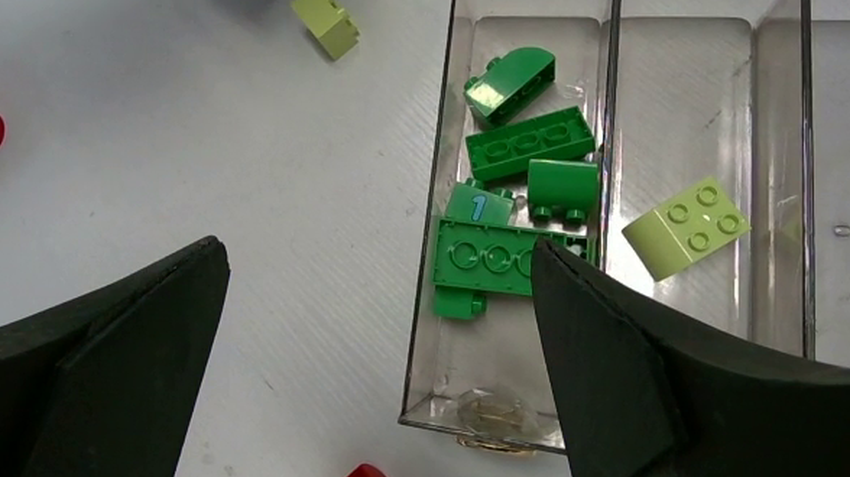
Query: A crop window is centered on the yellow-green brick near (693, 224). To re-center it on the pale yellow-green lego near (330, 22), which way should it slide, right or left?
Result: left
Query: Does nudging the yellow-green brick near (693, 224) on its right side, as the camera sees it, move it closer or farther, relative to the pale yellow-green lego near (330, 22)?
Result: closer
